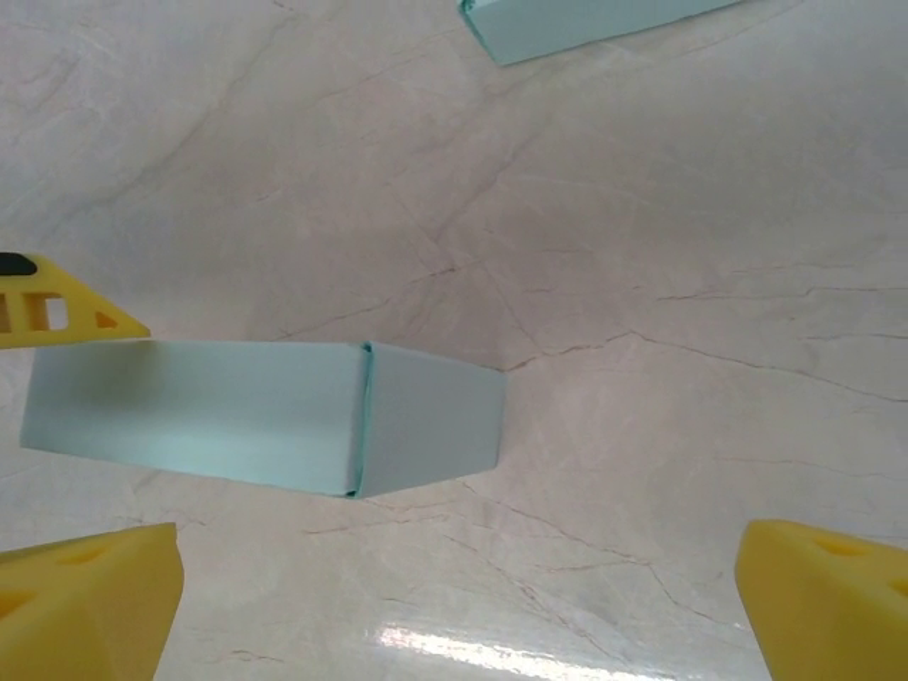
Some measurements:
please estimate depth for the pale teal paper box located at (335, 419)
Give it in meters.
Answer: 0.146 m
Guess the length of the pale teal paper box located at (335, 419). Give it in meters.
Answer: 0.175 m
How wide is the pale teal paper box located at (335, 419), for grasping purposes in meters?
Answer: 0.038 m
